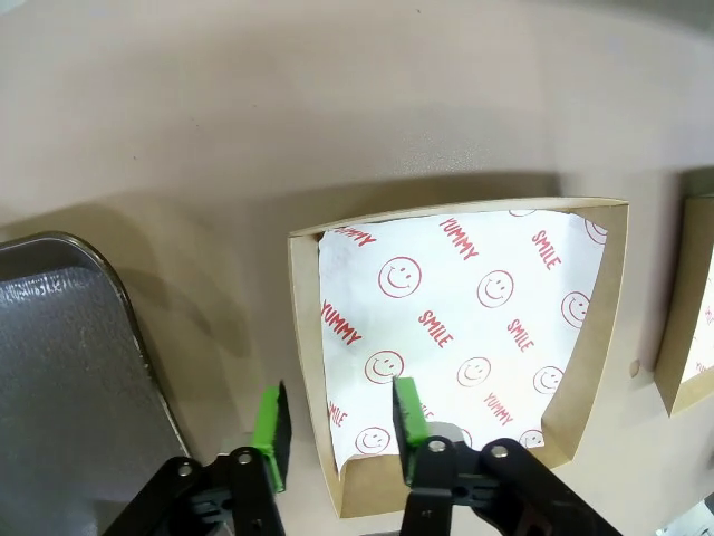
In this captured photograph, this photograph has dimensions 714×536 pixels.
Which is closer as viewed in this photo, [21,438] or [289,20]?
[289,20]

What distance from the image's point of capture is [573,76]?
14.5cm

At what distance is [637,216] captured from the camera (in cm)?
17.3

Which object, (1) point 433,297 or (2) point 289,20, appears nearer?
(2) point 289,20

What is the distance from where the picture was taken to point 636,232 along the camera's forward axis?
0.578 ft

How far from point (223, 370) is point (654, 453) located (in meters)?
0.36

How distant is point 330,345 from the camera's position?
0.566ft

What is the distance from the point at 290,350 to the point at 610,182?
17.2cm

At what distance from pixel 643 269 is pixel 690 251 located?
1.29 inches

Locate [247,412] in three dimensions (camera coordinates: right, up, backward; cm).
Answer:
(-5.0, -6.6, -18.5)

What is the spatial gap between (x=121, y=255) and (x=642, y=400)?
1.081 feet

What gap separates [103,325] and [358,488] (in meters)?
0.14

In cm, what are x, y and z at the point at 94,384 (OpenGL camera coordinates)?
(-12.4, -5.3, -16.4)

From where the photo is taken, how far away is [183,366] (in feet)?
0.56

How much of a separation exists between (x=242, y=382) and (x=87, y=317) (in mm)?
78

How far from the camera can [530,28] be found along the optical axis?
0.447ft

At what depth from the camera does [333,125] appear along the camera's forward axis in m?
0.14

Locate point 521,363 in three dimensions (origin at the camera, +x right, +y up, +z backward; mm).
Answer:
(87, -44, -189)

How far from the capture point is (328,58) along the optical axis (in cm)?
13.5

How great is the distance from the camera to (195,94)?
133 mm
